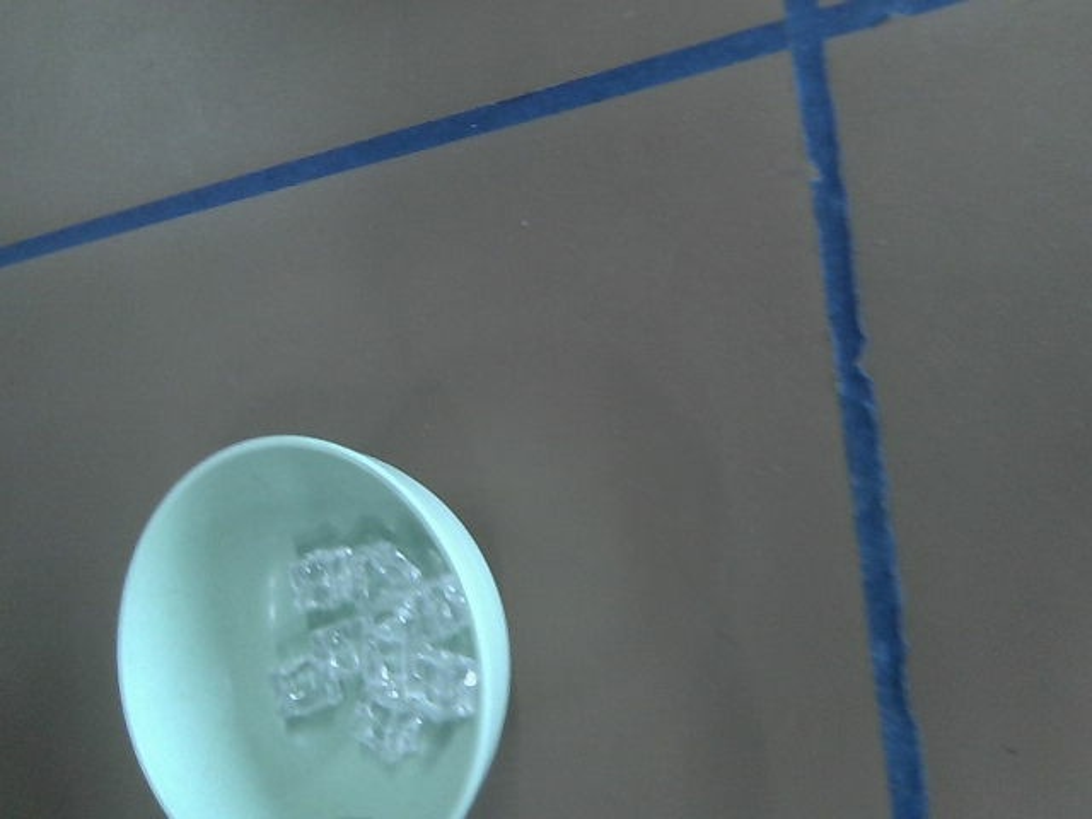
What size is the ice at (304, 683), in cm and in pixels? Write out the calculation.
Physical span ≈ 1.9 cm
Opposite edges: (297, 661), (314, 712)
Span in the image = √((314 - 297)² + (712 - 661)²) = 54 px
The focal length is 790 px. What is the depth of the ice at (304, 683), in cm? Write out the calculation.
Depth = focal length · physical span / span in the image = 790 · 1.9 / 54 = 27.8 cm
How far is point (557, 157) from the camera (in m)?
0.273
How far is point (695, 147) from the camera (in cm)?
25.5
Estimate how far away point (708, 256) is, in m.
0.252
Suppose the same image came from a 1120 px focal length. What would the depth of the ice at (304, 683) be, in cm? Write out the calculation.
Depth = focal length · physical span / span in the image = 1120 · 1.9 / 54 = 39.4 cm
